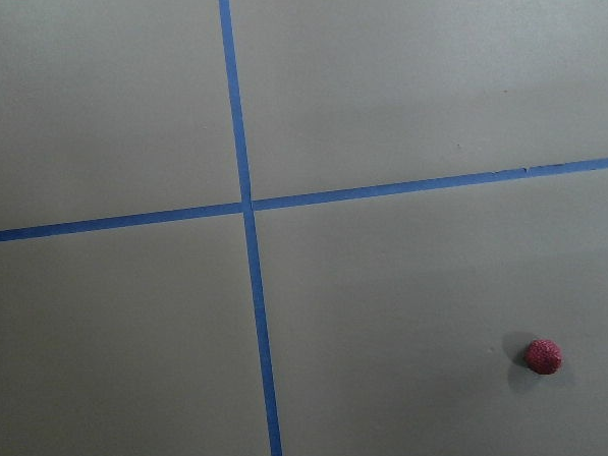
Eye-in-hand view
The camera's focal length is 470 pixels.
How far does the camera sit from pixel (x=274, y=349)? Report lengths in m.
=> 0.430
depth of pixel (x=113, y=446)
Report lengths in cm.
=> 42.0
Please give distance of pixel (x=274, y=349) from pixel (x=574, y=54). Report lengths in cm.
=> 40.4
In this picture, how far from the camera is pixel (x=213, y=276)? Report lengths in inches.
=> 17.1
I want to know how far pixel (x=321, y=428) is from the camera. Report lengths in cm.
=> 42.5
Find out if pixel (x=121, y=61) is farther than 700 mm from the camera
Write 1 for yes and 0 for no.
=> 0
